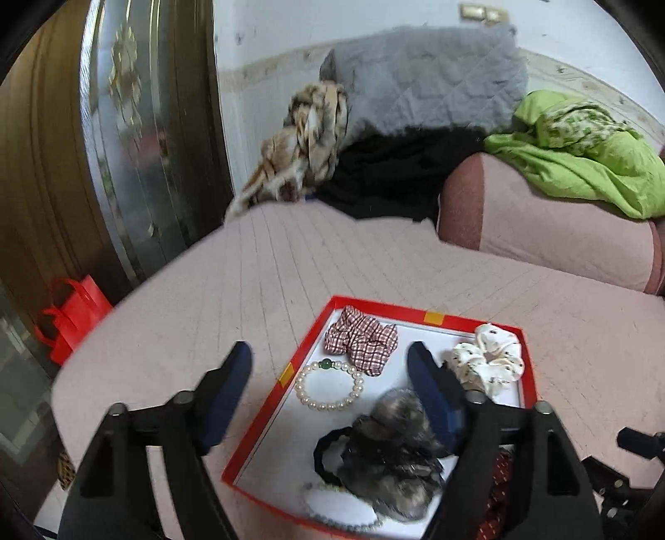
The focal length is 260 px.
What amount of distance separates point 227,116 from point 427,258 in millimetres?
977

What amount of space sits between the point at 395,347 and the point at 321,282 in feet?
0.602

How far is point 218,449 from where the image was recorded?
18.9 cm

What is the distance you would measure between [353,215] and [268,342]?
1.295ft

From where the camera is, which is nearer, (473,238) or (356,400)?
(356,400)

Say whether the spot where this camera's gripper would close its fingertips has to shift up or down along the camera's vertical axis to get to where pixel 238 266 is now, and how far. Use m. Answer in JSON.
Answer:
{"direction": "up", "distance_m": 0.057}

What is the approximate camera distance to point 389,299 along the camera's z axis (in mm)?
375

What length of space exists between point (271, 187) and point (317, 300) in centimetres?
45.1

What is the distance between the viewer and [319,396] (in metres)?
0.241

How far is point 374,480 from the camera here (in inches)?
5.04

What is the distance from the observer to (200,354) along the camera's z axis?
11.57 inches

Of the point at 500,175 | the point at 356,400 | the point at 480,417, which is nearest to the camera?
the point at 480,417

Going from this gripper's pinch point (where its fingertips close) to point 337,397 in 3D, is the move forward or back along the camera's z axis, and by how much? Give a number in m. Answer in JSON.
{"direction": "forward", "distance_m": 0.109}

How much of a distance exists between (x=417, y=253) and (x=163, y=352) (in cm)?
47.5

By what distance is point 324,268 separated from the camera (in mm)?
451

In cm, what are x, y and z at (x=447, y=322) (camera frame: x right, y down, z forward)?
(14.8, 5.6, 29.8)

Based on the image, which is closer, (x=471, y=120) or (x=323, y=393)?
(x=323, y=393)

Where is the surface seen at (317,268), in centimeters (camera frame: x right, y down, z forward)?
(-2.2, -1.8, 45.5)

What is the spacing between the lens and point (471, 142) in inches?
20.53

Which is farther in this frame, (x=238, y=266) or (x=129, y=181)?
(x=129, y=181)

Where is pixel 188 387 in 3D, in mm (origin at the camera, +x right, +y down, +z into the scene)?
(-168, 129, 249)

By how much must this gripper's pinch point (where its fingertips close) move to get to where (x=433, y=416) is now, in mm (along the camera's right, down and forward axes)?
(35, 12, -58)

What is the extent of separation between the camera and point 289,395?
242 mm

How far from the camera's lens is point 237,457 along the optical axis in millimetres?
166

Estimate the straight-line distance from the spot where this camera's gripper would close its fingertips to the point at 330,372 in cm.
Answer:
15.2

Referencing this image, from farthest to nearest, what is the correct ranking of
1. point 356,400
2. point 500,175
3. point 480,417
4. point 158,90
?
point 158,90, point 500,175, point 356,400, point 480,417

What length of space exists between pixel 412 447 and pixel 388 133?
0.686 metres
